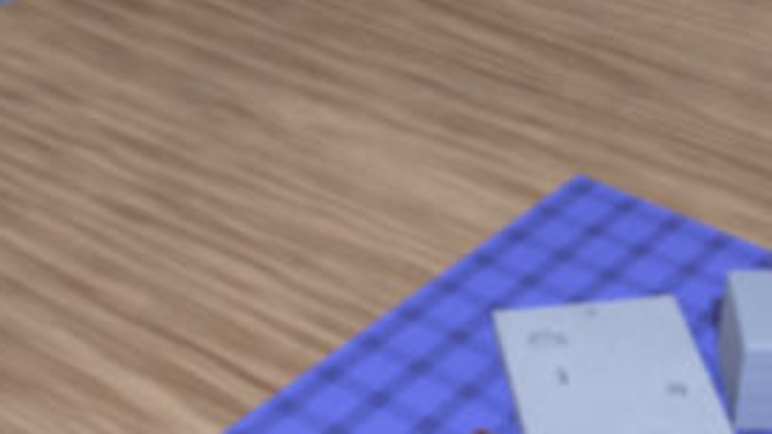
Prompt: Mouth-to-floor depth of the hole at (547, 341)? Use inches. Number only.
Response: 0.2

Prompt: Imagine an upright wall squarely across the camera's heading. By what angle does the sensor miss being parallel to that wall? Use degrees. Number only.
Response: 33

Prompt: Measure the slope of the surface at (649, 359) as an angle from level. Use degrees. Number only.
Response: 0

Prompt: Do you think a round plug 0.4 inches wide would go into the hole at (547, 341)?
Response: Yep

